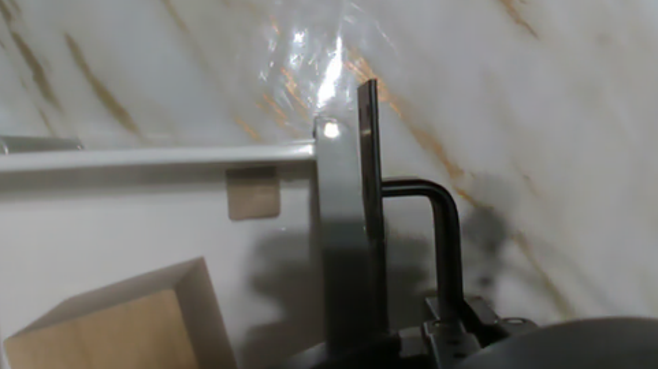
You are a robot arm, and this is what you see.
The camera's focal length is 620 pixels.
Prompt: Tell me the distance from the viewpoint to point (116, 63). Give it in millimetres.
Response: Point (116, 63) sits about 361 millimetres away.

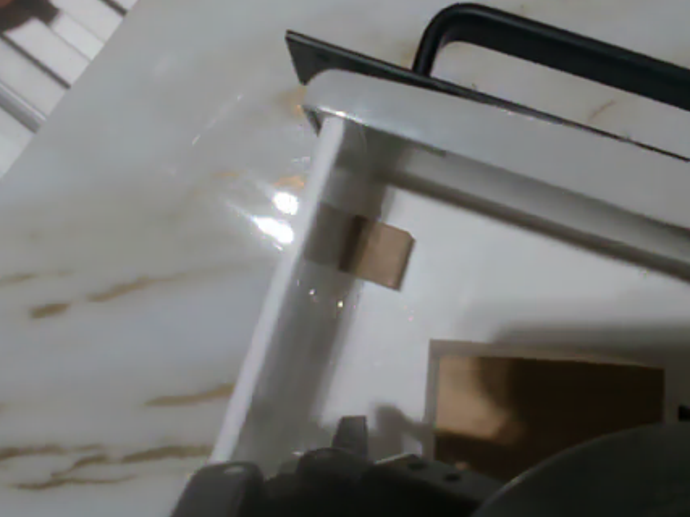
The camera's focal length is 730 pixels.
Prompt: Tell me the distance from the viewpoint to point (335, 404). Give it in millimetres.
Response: Point (335, 404) sits about 246 millimetres away.

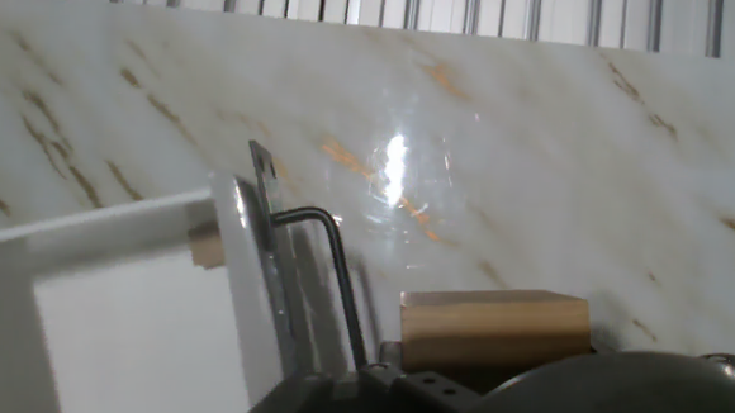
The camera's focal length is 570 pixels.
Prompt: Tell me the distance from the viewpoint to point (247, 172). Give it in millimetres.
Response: Point (247, 172) sits about 432 millimetres away.

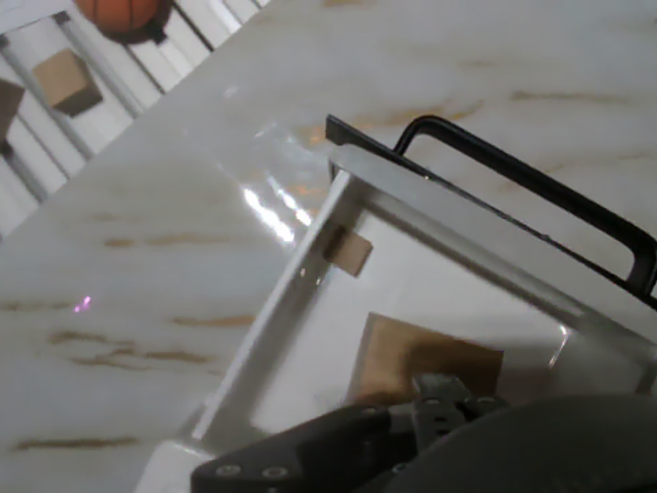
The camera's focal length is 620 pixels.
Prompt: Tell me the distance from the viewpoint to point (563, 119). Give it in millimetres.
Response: Point (563, 119) sits about 442 millimetres away.

